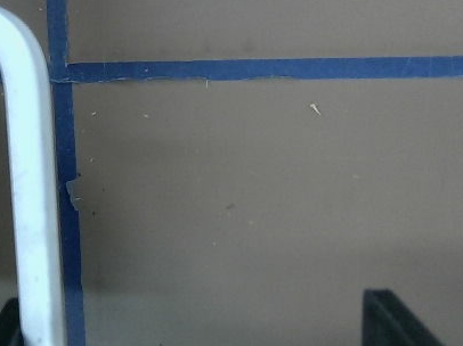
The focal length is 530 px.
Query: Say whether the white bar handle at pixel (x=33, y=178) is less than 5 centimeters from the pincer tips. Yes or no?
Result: no
